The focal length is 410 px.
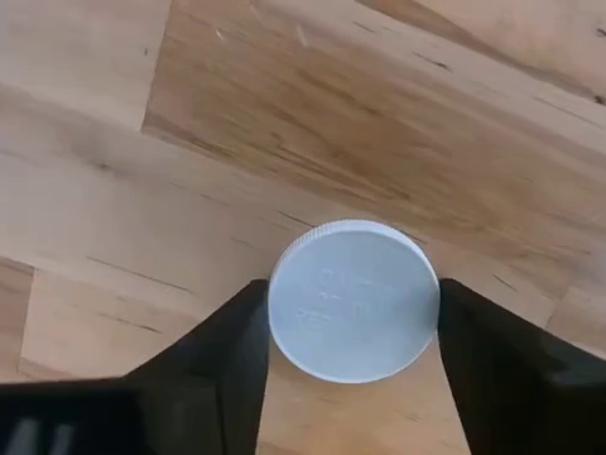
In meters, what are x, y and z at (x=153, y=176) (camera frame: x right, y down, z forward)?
(-0.036, -0.013, 0.101)

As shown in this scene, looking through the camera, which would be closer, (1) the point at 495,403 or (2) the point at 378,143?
(1) the point at 495,403

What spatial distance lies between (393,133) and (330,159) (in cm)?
1.6

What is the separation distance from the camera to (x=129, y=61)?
3.69 inches

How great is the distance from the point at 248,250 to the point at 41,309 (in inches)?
2.35

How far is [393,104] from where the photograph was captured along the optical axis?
0.094m

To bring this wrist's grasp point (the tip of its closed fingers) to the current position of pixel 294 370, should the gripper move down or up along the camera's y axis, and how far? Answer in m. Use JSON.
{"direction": "down", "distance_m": 0.022}

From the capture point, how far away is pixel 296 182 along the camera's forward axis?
0.100m

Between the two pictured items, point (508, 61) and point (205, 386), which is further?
point (508, 61)

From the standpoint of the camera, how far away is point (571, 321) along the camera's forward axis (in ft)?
0.353

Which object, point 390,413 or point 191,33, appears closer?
point 191,33

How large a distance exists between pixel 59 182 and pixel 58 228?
0.012 meters

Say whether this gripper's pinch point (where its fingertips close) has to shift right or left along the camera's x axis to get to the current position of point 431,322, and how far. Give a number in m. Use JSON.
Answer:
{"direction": "right", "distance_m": 0.018}

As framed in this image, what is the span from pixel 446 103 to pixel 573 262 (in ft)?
0.177

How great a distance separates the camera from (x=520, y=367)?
0.066 metres

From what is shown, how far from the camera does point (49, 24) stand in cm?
9.2

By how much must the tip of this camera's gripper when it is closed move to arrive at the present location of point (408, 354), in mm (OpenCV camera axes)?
(13, 14, -4)

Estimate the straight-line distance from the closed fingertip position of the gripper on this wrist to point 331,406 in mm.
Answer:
36

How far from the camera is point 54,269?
109mm

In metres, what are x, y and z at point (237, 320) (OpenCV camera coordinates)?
(-0.013, 0.018, 0.081)

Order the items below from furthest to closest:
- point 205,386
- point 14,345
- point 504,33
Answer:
point 14,345 > point 504,33 > point 205,386

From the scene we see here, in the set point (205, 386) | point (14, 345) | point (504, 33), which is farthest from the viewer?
point (14, 345)

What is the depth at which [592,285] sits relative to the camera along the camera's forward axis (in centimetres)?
10.4

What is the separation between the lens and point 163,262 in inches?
4.23

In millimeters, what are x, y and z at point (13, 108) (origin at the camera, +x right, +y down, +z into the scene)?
(-68, -28, 98)

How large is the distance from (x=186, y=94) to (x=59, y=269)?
58 mm

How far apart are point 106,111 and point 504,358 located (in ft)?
0.326
